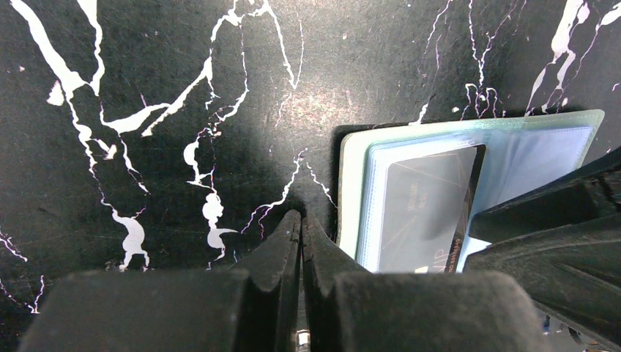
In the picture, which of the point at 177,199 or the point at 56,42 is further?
the point at 177,199

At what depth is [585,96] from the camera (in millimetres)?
172

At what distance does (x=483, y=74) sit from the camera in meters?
0.146

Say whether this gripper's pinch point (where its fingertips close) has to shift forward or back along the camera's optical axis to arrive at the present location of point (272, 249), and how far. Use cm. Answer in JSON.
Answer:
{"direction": "back", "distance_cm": 5.4}

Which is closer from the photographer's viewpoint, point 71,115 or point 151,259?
point 71,115

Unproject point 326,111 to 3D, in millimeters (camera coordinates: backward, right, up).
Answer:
(-131, 9, 28)

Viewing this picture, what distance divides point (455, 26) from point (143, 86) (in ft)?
0.407

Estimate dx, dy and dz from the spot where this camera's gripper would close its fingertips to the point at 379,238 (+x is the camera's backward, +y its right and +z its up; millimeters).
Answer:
(-5, 39, -11)

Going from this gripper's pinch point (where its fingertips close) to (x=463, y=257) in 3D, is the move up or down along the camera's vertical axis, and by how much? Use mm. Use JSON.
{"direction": "down", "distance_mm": 28}

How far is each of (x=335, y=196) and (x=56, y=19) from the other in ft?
0.391

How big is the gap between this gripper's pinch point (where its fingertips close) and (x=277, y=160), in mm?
31

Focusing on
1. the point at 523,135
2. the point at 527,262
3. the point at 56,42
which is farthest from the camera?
the point at 523,135

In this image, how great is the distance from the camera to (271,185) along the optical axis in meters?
0.139

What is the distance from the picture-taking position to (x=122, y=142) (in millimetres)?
113

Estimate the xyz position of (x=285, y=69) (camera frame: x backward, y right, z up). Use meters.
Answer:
(-0.118, -0.007, 0.041)

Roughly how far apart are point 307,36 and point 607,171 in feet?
0.458

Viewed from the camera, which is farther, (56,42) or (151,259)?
(151,259)

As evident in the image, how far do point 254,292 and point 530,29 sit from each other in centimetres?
17.1

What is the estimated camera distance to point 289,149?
13.3 cm

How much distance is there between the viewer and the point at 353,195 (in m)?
0.142

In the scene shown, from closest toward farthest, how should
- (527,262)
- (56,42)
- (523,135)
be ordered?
(56,42), (527,262), (523,135)

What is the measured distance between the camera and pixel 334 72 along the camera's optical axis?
4.89 inches

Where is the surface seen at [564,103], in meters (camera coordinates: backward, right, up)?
(-0.170, 0.142, 0.041)

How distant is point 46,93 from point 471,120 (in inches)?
6.81

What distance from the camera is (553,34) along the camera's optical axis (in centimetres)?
14.7

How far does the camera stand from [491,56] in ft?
0.469

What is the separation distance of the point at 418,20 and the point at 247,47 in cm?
6.9
